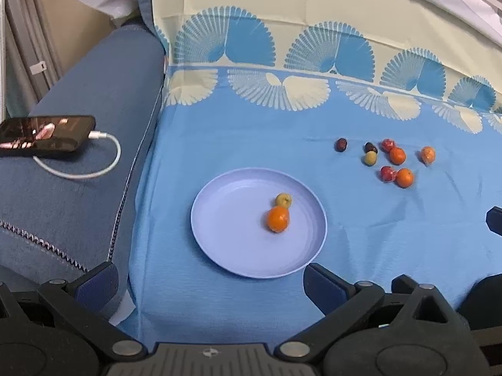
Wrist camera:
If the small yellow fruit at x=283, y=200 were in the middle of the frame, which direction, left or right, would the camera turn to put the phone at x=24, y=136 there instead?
left
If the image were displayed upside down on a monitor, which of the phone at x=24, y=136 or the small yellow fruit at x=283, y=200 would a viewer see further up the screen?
the small yellow fruit
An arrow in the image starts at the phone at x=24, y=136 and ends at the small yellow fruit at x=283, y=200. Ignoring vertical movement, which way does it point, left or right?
right
